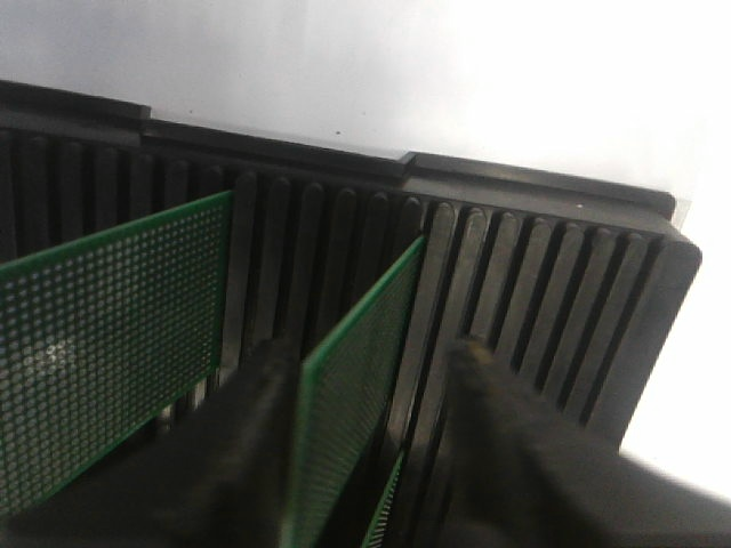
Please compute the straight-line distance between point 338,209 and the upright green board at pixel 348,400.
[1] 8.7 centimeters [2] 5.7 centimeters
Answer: [2] 5.7 centimeters
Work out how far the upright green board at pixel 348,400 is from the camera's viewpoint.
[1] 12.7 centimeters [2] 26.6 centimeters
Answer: [1] 12.7 centimeters
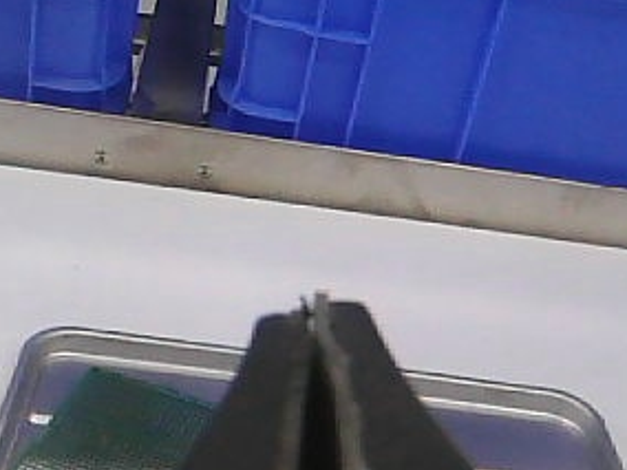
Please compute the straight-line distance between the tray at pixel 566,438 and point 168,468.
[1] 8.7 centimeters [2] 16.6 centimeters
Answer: [2] 16.6 centimeters
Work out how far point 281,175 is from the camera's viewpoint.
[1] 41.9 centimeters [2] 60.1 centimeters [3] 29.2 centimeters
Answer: [2] 60.1 centimeters
